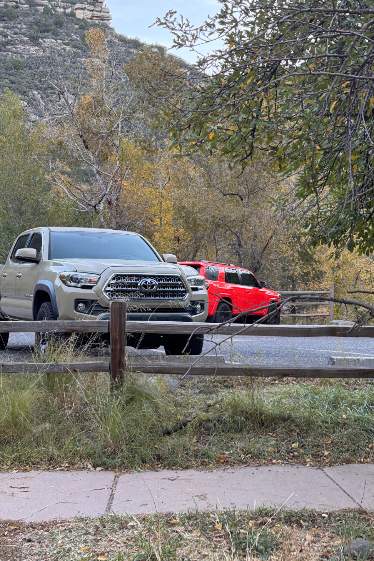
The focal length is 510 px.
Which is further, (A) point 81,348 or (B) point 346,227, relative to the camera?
(B) point 346,227

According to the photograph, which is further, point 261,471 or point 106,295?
point 106,295

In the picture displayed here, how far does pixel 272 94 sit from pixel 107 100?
2171 cm

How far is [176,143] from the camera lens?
4429mm

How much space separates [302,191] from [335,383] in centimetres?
249

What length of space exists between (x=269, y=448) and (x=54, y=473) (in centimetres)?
173

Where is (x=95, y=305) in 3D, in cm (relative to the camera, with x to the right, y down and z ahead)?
(-110, 30, 612)

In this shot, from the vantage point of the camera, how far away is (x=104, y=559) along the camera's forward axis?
2608 mm

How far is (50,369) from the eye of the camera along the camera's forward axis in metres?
4.61

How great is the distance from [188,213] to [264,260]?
462cm

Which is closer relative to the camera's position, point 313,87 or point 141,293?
point 313,87

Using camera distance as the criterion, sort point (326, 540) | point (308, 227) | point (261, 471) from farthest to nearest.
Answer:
point (308, 227), point (261, 471), point (326, 540)

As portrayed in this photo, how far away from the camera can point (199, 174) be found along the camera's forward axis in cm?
2301

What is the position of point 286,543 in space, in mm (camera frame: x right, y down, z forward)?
(534, 1411, 2731)

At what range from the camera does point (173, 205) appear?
22.5m

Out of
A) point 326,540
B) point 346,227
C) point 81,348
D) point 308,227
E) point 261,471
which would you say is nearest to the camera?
point 326,540

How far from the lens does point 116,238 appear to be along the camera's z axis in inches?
316

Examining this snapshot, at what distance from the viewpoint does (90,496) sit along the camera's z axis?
3.42 metres

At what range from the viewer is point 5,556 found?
105 inches

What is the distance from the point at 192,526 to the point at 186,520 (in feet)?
0.28

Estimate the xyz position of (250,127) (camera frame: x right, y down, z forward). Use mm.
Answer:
(530, -1275, 4237)

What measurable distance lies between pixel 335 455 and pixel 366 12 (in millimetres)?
3228

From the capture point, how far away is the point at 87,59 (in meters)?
27.4
